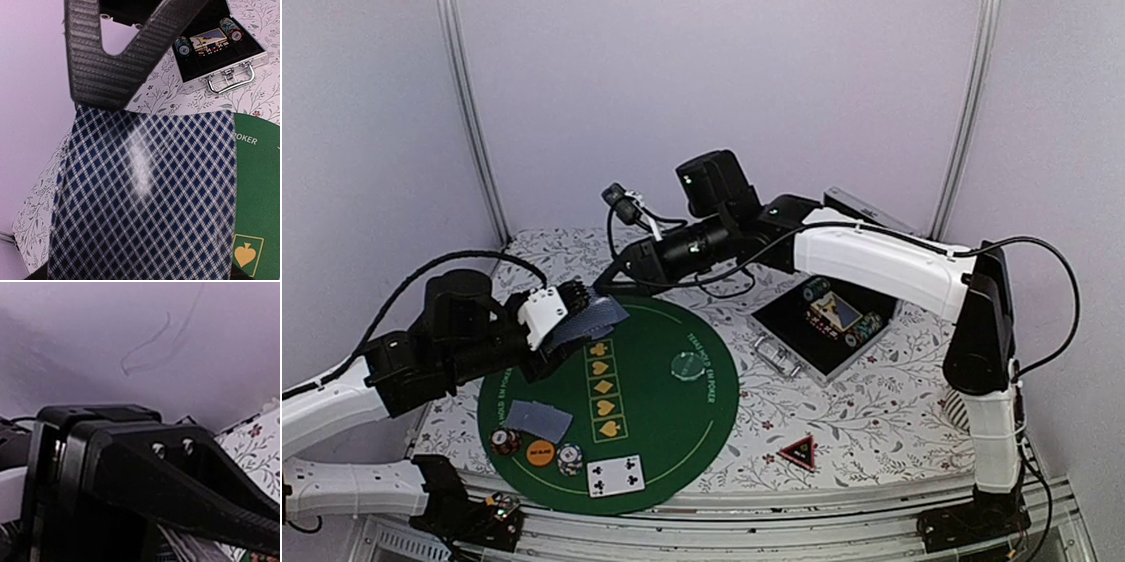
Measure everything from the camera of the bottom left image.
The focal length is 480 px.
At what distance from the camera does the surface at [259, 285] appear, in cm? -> 51.1 centimetres
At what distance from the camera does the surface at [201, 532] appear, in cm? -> 14.1 centimetres
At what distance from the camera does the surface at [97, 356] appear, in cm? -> 60.0 centimetres
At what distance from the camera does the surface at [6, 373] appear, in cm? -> 62.7 centimetres
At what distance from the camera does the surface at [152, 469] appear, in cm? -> 14.3 centimetres
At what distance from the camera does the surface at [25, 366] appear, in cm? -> 61.8 centimetres
